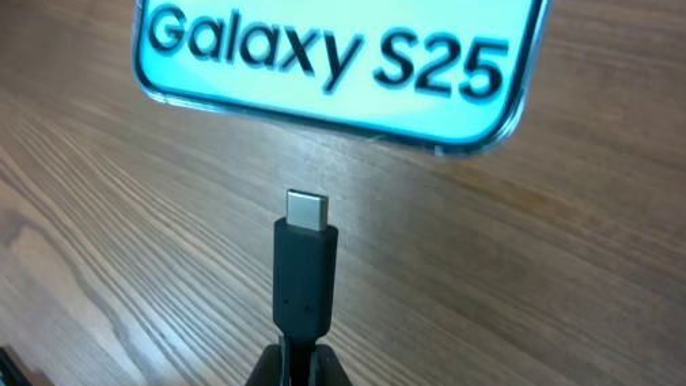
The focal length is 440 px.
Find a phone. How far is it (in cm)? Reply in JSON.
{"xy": [378, 48], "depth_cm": 6.9}
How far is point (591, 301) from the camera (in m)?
0.249
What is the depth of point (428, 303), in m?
0.288
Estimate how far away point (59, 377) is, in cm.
42.2
